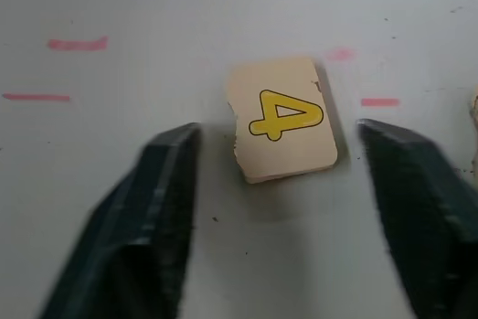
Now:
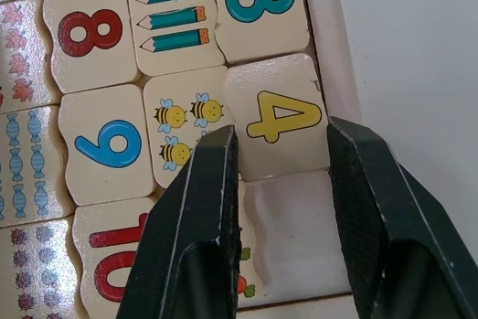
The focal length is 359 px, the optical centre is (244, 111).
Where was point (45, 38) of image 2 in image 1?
out of view
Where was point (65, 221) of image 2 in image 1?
out of view
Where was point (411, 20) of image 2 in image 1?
out of view
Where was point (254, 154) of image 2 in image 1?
moved
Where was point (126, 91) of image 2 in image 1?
out of view
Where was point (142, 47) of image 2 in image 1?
out of view
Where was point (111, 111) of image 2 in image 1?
out of view
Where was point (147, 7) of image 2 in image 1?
out of view
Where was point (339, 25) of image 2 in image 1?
out of view
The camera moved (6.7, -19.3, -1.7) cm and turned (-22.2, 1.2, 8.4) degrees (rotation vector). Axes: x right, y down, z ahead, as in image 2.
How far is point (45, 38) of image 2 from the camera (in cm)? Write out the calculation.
In image 1: out of view, so can't triangulate
Depth by eye ≈ 11.5 cm
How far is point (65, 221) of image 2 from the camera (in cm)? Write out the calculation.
In image 1: out of view, so can't triangulate
Depth by eye ≈ 11.3 cm
